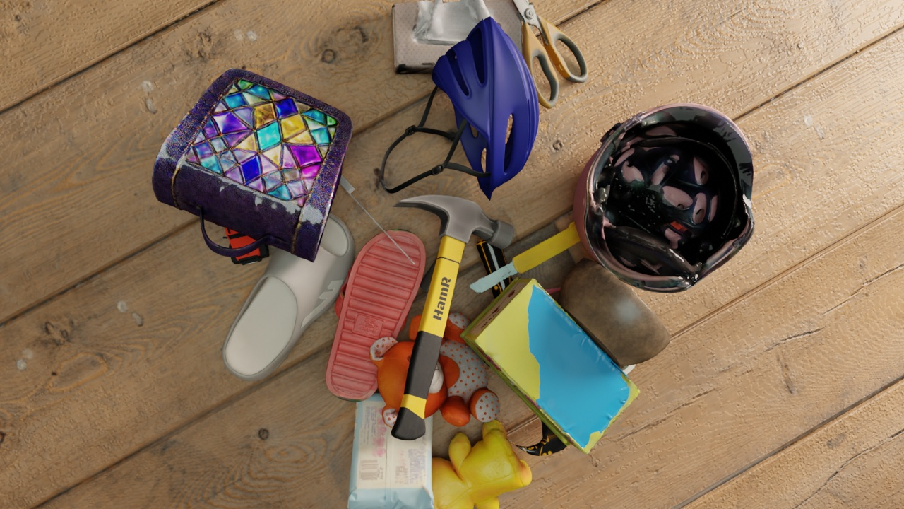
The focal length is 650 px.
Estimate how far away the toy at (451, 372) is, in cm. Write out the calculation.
Edge pixels: (371, 345), (499, 412)
Real span across the line of sight ≈ 19.6 cm
Span in pixels = √((499 - 371)² + (412 - 345)²) = 144 px
Depth = focal length · real span / span in pixels = 650 · 19.6 / 144 = 88.5 cm
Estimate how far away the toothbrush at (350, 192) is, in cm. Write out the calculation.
Edge pixels: (340, 178), (414, 262)
Real span across the line of sight ≈ 15.3 cm
Span in pixels = √((414 - 340)² + (262 - 178)²) = 112 px
Depth = focal length · real span / span in pixels = 650 · 15.3 / 112 = 88.8 cm
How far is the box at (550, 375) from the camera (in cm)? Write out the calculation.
Edge pixels: (492, 301), (611, 423)
Real span across the line of sight ≈ 23.0 cm
Span in pixels = √((611 - 492)² + (423 - 301)²) = 170 px
Depth = focal length · real span / span in pixels = 650 · 23.0 / 170 = 87.9 cm
